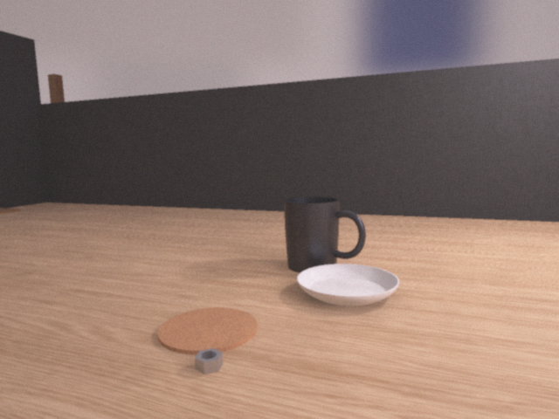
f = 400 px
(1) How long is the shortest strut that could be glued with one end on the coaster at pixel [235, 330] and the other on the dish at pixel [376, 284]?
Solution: About 7.1 cm.
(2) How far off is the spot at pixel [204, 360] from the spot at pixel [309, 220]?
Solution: About 26.7 cm.
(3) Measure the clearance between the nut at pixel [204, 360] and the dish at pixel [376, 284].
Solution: About 14.0 cm.
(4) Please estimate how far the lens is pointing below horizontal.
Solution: About 8 deg.
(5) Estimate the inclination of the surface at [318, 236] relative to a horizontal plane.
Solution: About 88 deg.
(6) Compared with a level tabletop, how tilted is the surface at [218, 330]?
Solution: About 0 deg.
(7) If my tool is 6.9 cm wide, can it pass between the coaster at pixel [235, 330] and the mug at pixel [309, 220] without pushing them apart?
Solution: Yep.
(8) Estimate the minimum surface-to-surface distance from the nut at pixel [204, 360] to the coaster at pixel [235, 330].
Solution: About 1.0 cm.
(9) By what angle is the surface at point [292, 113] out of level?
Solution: About 90 deg.
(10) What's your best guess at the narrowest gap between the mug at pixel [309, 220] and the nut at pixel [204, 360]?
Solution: About 24.1 cm.
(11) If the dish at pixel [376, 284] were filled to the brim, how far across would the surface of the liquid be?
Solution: About 11.5 cm.
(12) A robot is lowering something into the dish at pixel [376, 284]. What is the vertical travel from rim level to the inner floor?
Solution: About 1.5 cm.
